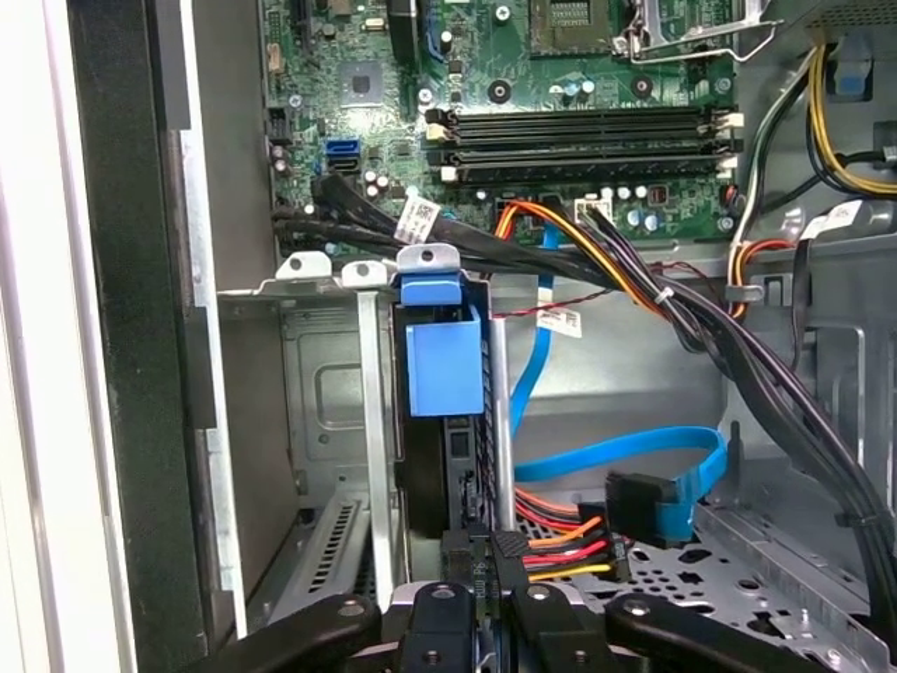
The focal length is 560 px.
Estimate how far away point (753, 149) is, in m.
0.30
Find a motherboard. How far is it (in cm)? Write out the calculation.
Position in the image: (471, 105)
Endpoints: (268, 119), (737, 119)
Span in pixels = 737 - 268 = 469 px
True span ≈ 23.4 cm
Depth = focal length * true span / span in pixels = 560 * 23.4 / 469 = 27.9 cm
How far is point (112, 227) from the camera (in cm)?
13.4
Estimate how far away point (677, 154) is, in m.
0.28
